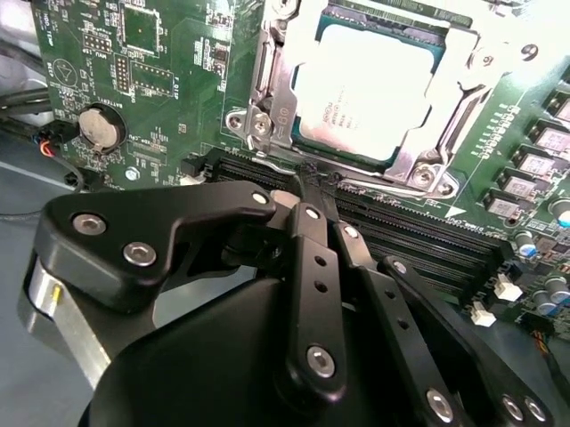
The camera's distance to point [65, 325] comes out to 6.8 cm.
Relative to the camera, point [242, 215] sits at a depth of 10.0 cm.
The distance separating point [502, 316] and point [330, 94] is roughly 14.6 cm.
The scene depth at point [330, 94] is 13.0 cm.
